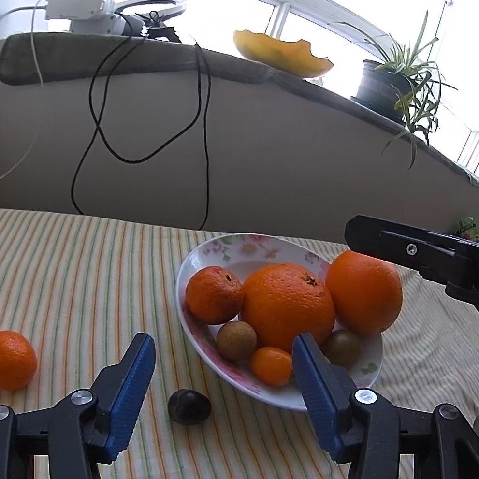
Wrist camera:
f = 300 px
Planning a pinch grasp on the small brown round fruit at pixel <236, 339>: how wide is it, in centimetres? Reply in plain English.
The small brown round fruit at pixel <236, 339> has a width of 2.4 cm.
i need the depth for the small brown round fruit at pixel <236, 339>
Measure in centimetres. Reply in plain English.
The camera is separated from the small brown round fruit at pixel <236, 339> by 17.1 cm.
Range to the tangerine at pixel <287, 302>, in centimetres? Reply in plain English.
Measured from the camera, the tangerine at pixel <287, 302> is 18.2 cm away.
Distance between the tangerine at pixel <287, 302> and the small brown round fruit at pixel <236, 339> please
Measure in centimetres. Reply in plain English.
The real-world distance between the tangerine at pixel <287, 302> and the small brown round fruit at pixel <236, 339> is approximately 4.0 cm.
